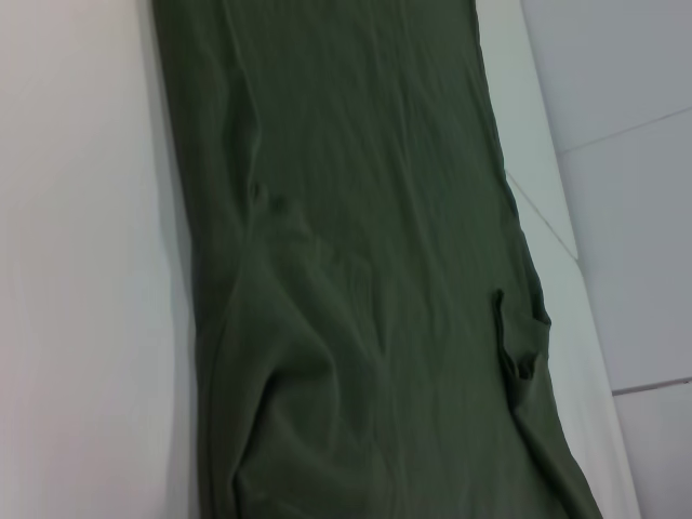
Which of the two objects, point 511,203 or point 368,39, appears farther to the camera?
point 511,203

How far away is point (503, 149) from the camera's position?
0.716 m

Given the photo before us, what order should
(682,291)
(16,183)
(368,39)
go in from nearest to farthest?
(16,183) < (368,39) < (682,291)

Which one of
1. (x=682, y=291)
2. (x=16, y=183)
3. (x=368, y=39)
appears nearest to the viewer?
(x=16, y=183)

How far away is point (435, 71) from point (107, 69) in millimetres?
377

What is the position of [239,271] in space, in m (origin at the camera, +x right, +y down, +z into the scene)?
(-0.033, 0.003, 0.220)

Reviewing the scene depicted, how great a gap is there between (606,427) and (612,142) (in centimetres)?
44.8

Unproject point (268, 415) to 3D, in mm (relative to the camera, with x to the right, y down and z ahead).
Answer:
(-22, 48, 210)

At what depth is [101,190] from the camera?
0.199m

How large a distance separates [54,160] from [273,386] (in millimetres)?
95

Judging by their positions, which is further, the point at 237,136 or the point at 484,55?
the point at 484,55

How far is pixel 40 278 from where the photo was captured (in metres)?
0.172

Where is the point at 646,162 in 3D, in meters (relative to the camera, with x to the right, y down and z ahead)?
(0.453, -0.150, 0.982)

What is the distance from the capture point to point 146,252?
8.20 inches

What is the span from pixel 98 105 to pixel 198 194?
0.041 meters

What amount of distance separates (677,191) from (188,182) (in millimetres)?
898

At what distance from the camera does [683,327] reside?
89.3 cm

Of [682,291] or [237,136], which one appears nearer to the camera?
[237,136]

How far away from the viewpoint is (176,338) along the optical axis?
0.209 metres

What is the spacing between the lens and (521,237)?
2.051 feet

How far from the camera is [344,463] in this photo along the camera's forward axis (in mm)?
246

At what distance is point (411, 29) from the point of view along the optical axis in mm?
518

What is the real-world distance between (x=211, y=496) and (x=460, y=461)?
0.680 feet
